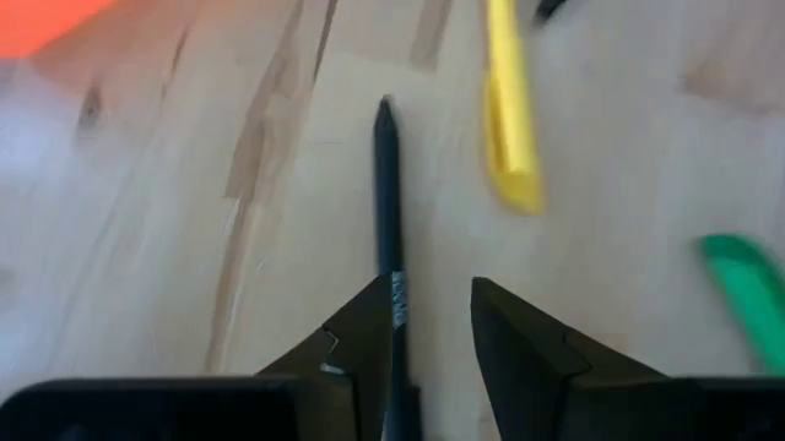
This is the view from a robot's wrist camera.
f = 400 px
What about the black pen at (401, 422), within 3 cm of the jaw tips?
no
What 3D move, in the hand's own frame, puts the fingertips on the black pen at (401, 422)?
0.8 cm to the left, 5.5 cm down and 0.8 cm forward
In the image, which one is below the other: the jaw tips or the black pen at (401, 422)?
the black pen at (401, 422)
